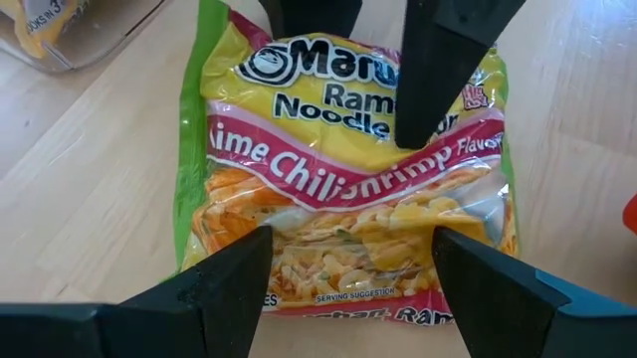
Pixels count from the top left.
| TCP correction for the red-orange Maruchan packet located at column 295, row 165 | 2 cm to the left, then 2 cm up |
